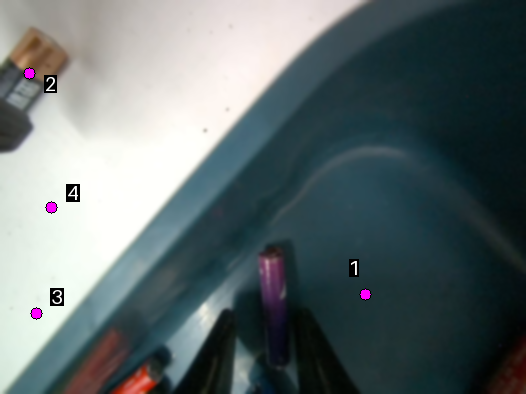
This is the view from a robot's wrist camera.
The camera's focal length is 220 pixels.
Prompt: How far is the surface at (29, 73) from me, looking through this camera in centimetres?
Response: 9 cm

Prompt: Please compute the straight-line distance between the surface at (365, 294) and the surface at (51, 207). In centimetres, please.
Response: 15 cm

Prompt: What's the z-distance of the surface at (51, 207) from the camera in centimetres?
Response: 11 cm

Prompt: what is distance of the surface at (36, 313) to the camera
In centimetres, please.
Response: 11 cm

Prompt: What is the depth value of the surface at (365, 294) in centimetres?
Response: 9 cm

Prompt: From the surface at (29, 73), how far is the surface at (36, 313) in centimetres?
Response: 11 cm

